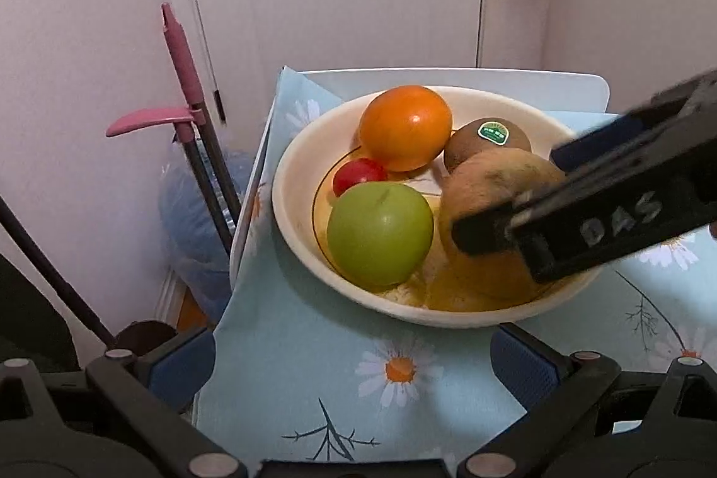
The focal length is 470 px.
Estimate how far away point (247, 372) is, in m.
0.214
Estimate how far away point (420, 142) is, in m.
0.279
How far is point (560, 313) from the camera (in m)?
0.235
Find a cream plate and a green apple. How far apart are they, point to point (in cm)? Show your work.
Cream plate: pixel (325, 141), depth: about 30.9 cm
Green apple: pixel (381, 227), depth: about 21.6 cm
Gap in the image plane: about 6.4 cm
Depth gap = 30.9 - 21.6 = 9.3 cm
Straight-line distance = sqrt(gap in the image plane^2 + depth gap^2) = sqrt(6.4^2 + 9.3^2) = 11.3 cm
